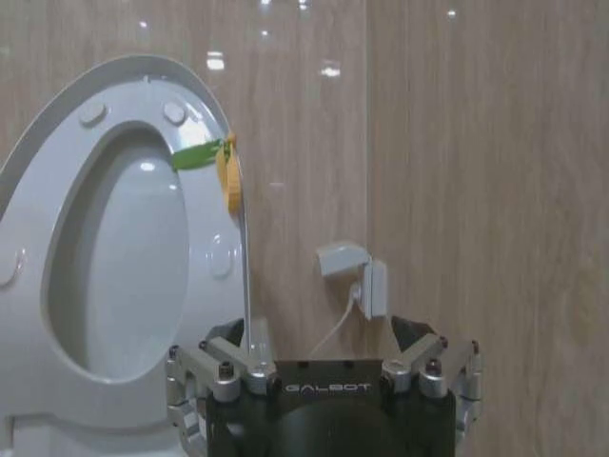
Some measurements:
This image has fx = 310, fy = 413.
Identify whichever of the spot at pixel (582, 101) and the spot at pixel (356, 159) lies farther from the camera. The spot at pixel (356, 159) is farther.
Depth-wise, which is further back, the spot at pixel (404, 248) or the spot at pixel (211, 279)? The spot at pixel (404, 248).
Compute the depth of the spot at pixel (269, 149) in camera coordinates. It's roughly 75.6 cm from the lens.
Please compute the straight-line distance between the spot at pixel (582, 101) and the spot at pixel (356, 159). They're about 53.7 cm apart.
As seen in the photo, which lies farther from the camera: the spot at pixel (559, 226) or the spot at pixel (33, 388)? The spot at pixel (33, 388) is further away.
